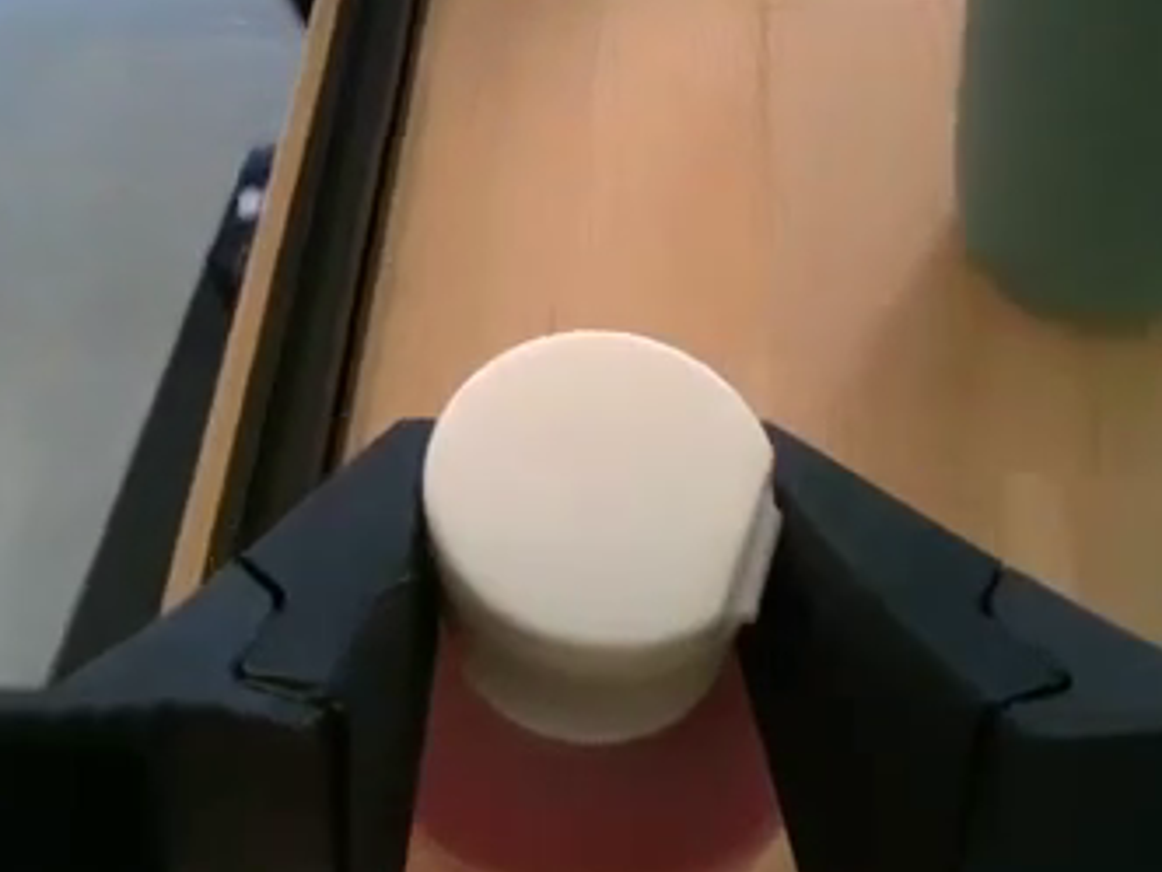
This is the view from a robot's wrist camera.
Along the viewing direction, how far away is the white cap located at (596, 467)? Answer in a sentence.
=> The white cap located at (596, 467) has a depth from the camera of 8.4 centimetres.
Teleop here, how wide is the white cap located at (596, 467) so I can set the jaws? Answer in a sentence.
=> The white cap located at (596, 467) measures 2.5 centimetres across.
